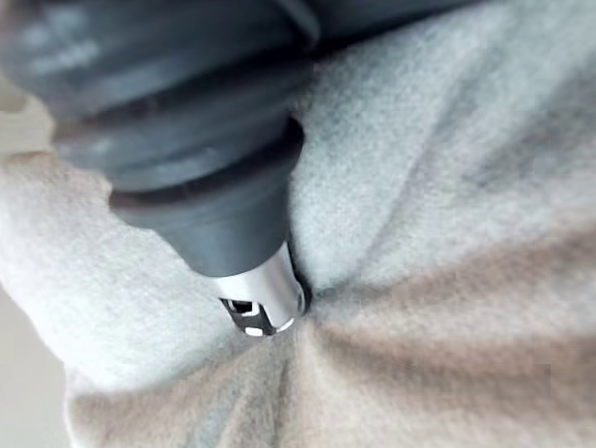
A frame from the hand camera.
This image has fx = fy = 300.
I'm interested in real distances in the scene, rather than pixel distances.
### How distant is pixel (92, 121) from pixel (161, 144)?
1.8 cm

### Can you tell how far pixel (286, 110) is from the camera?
7.4 cm

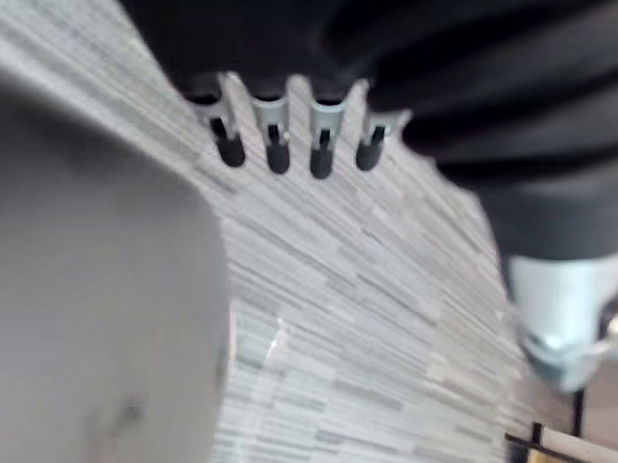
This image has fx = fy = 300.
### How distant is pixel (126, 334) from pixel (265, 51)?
10.7 cm

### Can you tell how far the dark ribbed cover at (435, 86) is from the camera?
9.5 cm

